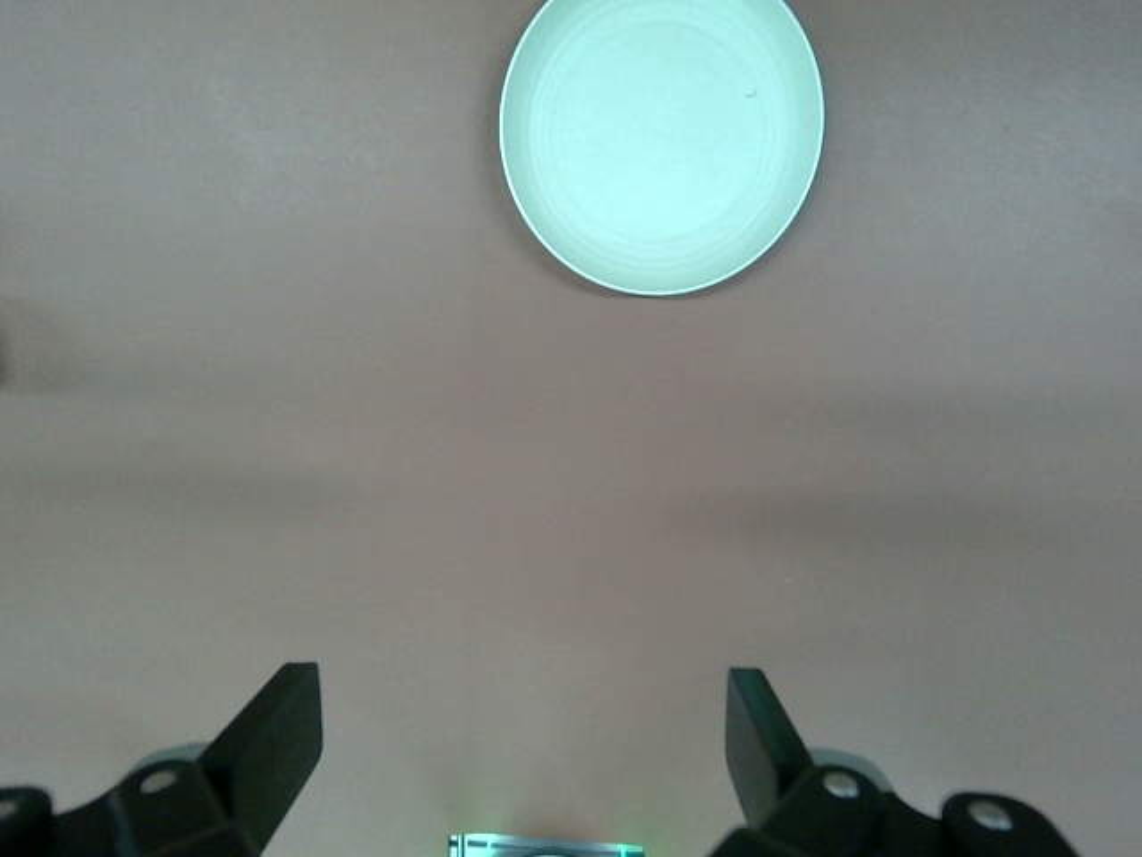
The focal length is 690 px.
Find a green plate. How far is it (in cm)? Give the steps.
Position in the image: (661, 140)
Opposite edges: (498, 149), (821, 149)
Apparent size = 821 - 498 = 323 px
Real size ~ 22.8 cm
Depth = focal length * real size / apparent size = 690 * 22.8 / 323 = 48.7 cm
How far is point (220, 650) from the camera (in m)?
0.62
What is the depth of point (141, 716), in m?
0.65
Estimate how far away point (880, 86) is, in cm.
48.1
